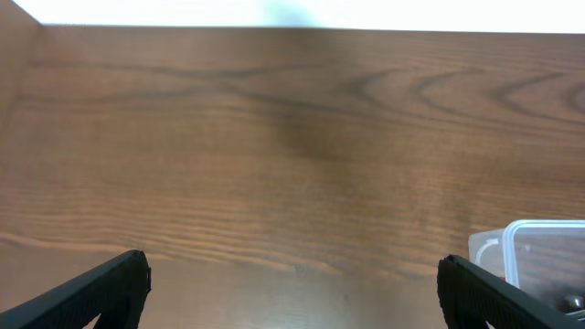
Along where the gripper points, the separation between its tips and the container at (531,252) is 20.0 cm.
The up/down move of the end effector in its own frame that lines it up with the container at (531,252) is 17.8 cm down.
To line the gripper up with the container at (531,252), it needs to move 28.4 cm right.
